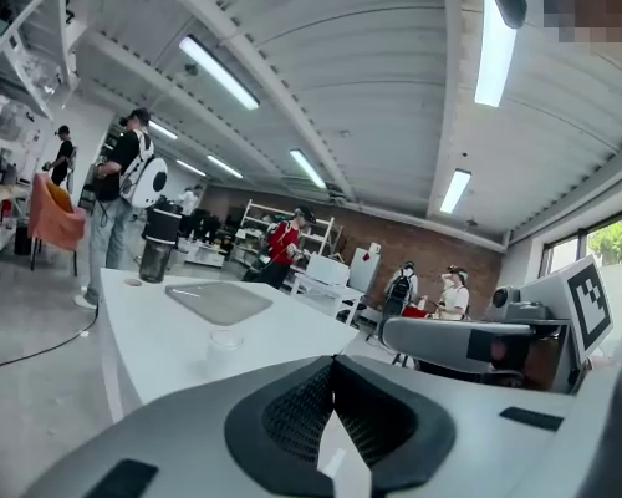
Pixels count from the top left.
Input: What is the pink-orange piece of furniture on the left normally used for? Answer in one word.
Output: Sitting
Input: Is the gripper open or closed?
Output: The gripper looks closed, with its dark fingertips meeting at the far end.
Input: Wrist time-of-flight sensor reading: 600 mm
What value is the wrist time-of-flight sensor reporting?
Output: The wrist time-of-flight sensor is reporting 600 mm.
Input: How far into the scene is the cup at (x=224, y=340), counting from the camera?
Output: 0.9 ft
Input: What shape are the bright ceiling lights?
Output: The ceiling lights are long, narrow rectangles.
